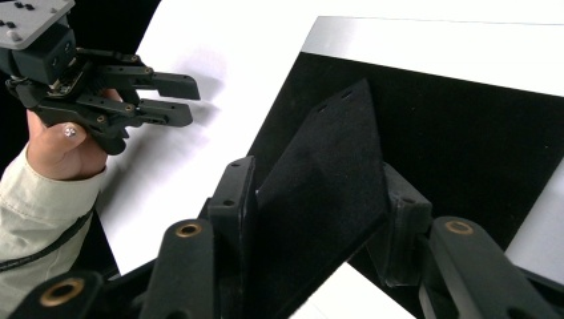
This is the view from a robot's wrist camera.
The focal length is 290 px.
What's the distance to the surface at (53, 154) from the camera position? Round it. From where the picture was taken, the surface at (53, 154) is about 25 cm away.
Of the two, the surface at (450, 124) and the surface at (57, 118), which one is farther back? Of the two, the surface at (450, 124) and the surface at (57, 118), the farther is the surface at (57, 118).
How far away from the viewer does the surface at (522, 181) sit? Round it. In camera coordinates, the surface at (522, 181) has a depth of 11 cm.
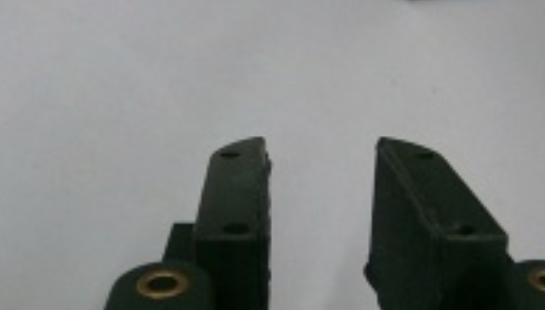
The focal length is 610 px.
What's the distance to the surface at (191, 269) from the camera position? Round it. From where the picture was taken, the surface at (191, 269) is about 8 cm away.
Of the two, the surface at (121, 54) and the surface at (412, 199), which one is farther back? Of the two, the surface at (121, 54) and the surface at (412, 199), the farther is the surface at (121, 54).
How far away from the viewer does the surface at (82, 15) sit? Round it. In camera coordinates, the surface at (82, 15) has a depth of 20 cm.
